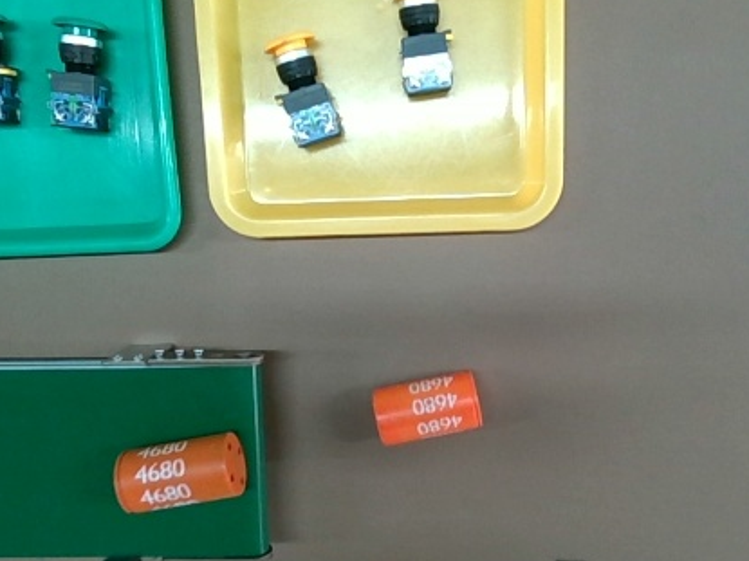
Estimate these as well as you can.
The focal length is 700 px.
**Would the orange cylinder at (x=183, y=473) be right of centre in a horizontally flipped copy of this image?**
yes

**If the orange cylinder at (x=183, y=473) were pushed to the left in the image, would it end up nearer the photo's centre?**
no

